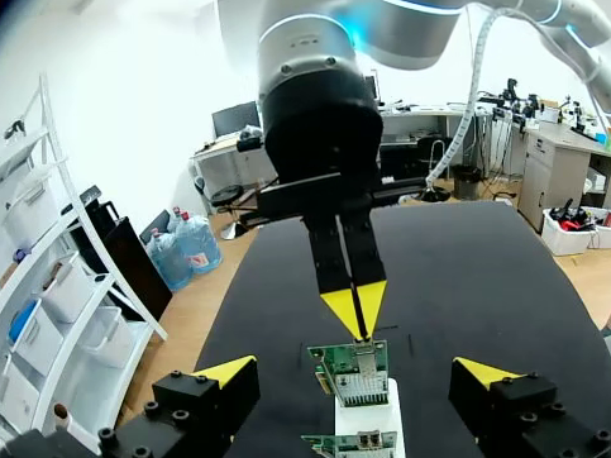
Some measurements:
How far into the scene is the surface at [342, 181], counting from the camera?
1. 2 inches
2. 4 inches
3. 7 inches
3.

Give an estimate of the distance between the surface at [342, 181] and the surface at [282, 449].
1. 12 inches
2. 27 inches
1.

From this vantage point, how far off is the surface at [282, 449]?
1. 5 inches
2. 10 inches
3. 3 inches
2.

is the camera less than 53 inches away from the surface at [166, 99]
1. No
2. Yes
1.

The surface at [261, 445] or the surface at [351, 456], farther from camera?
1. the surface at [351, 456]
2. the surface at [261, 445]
2.

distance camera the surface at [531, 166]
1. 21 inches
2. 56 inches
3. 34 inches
2.

